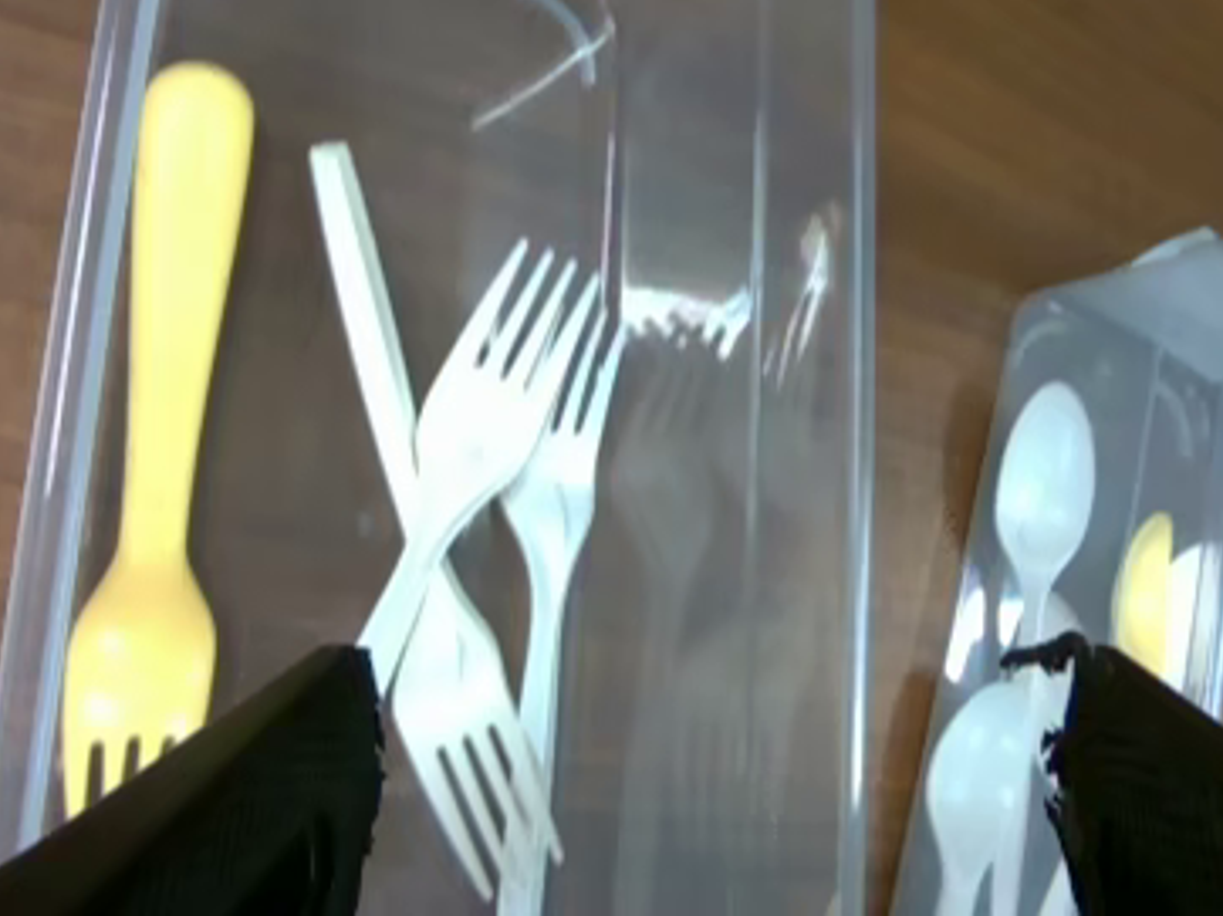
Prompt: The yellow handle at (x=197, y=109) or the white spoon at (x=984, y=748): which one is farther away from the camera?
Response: The white spoon is further away.

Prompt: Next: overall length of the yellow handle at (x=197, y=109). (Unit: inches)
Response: Probably 4 in.

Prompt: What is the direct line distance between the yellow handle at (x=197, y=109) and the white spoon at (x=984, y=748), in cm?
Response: Straight line: 27 cm.

